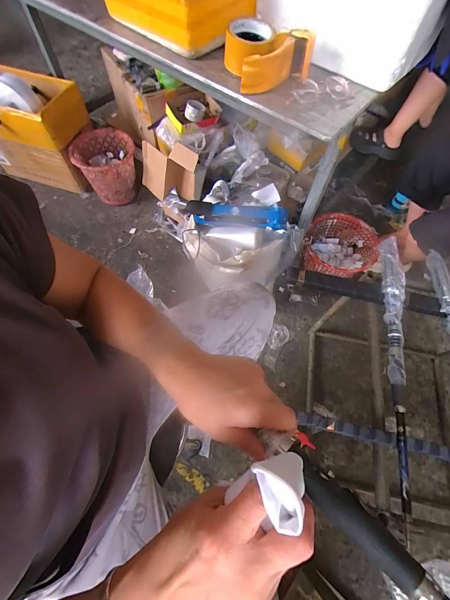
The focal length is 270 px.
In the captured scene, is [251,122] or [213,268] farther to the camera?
[251,122]

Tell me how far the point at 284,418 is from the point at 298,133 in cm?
48.9

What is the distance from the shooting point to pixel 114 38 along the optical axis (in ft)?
1.965

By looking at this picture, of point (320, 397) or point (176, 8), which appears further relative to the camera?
point (320, 397)

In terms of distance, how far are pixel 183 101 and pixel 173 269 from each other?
69.9cm

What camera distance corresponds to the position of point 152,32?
21.55 inches

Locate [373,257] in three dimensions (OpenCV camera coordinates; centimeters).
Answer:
(54.5, -15.7, 101.1)

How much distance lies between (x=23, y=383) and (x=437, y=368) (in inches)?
52.89

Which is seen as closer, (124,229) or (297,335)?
(297,335)

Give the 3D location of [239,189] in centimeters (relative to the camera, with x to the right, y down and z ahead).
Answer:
(4.9, -37.5, 93.1)

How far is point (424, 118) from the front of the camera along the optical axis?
4.203 ft

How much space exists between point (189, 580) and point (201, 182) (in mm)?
1198

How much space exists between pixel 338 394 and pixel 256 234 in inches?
26.78

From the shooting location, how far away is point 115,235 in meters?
1.335

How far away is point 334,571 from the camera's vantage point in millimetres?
841

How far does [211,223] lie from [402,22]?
67.5 cm

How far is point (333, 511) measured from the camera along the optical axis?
0.205 m

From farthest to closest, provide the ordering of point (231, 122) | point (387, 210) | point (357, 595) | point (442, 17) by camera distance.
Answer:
point (387, 210)
point (231, 122)
point (357, 595)
point (442, 17)

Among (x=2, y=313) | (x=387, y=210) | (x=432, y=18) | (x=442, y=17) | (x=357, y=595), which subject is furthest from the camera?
(x=387, y=210)

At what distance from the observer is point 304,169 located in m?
1.275

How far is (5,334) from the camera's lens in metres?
0.198

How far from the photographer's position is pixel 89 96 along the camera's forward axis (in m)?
1.781

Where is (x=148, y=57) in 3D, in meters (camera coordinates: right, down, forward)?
(-0.163, -0.513, 0.581)
